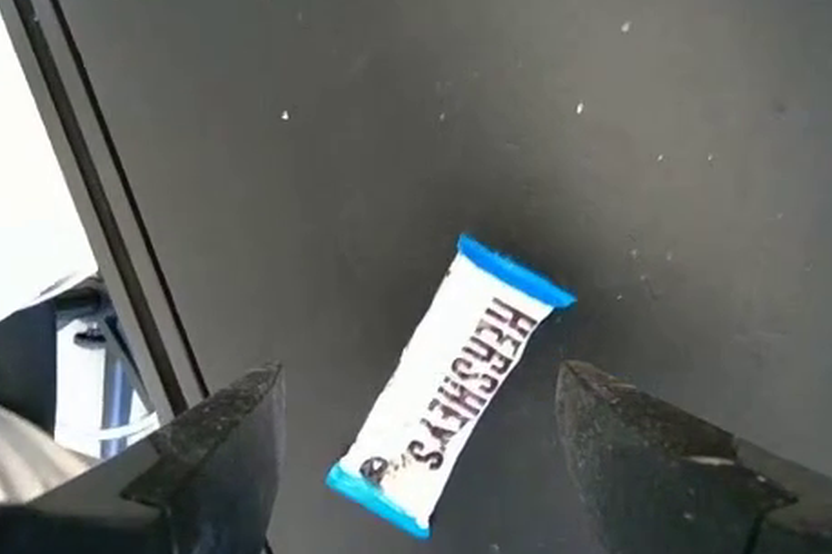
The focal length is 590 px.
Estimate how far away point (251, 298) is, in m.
0.183
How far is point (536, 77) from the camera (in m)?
0.158
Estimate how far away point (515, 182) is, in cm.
16.2
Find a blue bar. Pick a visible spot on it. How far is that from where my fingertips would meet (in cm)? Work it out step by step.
Where the fingertips would meet: at (430, 389), depth ≈ 10.9 cm
Blue bar: at (451, 384), depth ≈ 15.5 cm
Ahead = object depth - fingertip depth = 15.5 - 10.9 = 4.6 cm
Right of the fingertips ≈ 1.0 cm
Down from the fingertips ≈ 0.6 cm
Total distance = √(ahead² + right² + down²) = √(4.6² + 1.0² + 0.6²) = 4.7 cm
